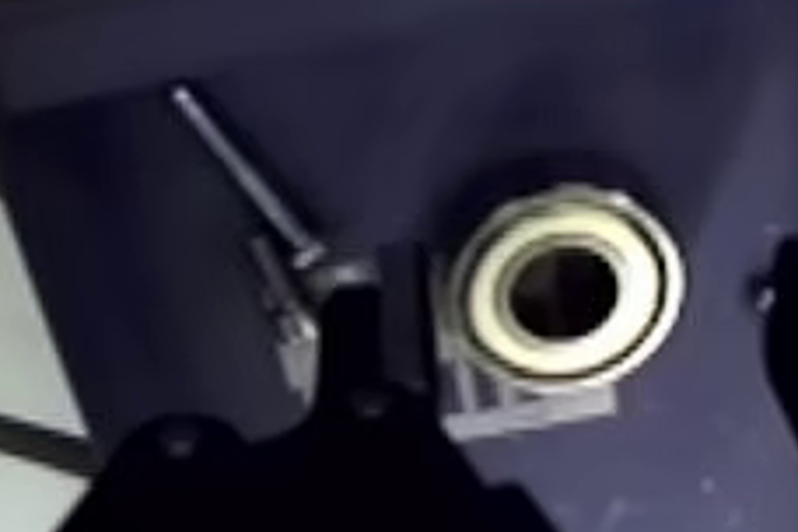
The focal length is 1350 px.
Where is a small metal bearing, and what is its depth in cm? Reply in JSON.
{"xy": [561, 288], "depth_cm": 19.3}
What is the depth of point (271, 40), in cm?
15.9
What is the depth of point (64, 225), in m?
0.174
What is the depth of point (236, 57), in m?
0.160
